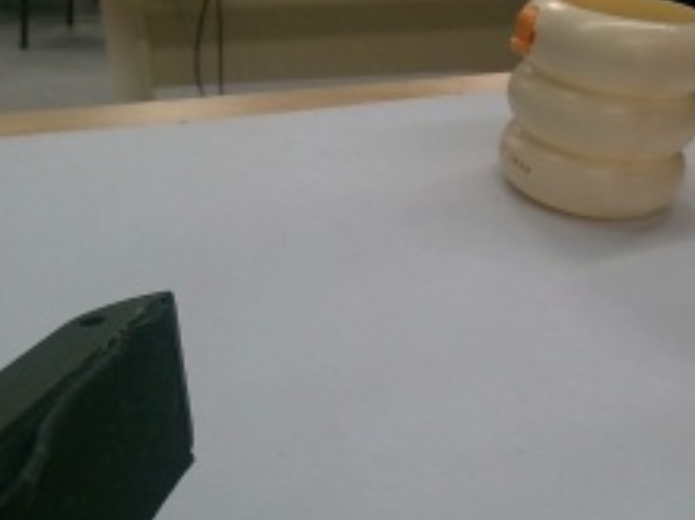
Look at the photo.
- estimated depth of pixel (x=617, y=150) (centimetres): 33
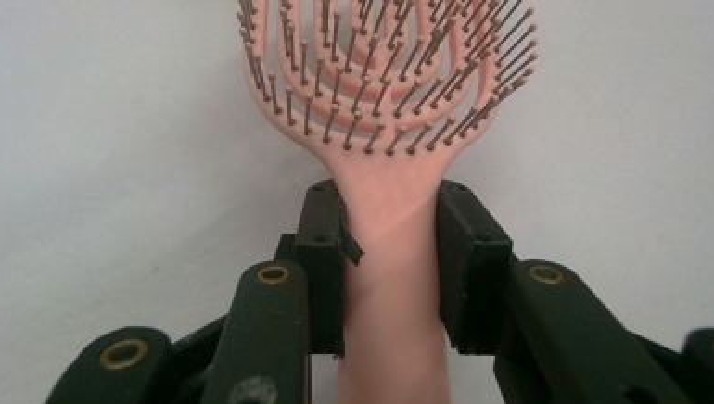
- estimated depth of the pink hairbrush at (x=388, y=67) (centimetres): 9
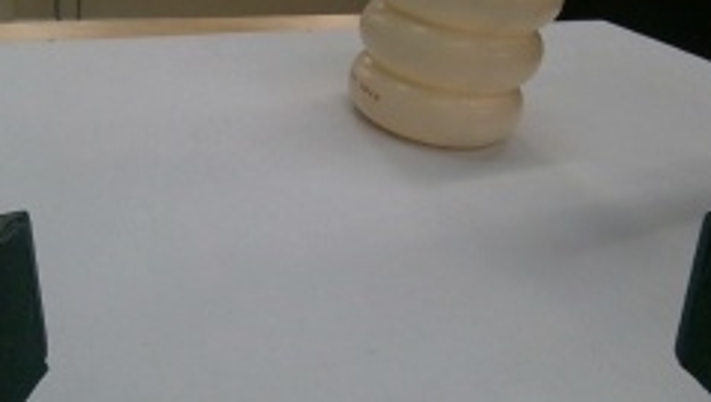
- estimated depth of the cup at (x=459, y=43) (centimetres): 34
